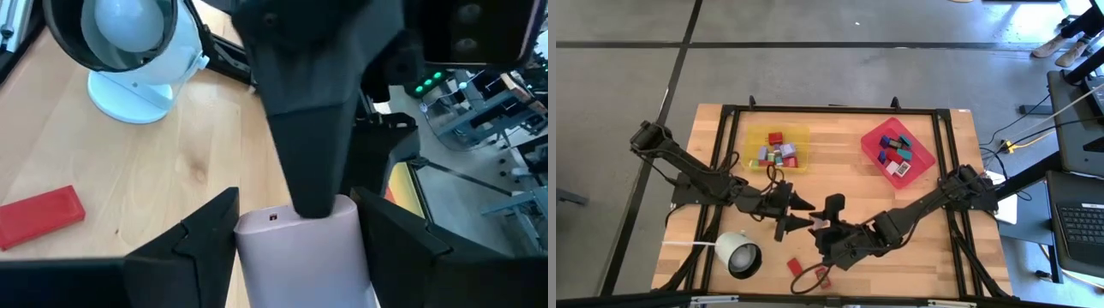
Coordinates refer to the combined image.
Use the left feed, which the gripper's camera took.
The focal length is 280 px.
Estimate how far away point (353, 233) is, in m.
0.086
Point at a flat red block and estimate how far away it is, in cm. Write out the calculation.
Location: (38, 216)
Opposite edges: (30, 197), (44, 234)
Size in the image = √((44 - 30)² + (234 - 197)²) = 40 px
Actual size ≈ 3.6 cm
Distance from the camera = focal length × actual size / size in the image = 280 × 3.6 / 40 = 25.2 cm
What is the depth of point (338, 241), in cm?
8.5
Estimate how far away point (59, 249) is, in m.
0.255
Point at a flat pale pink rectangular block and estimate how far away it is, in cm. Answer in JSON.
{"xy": [299, 251], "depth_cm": 8.4}
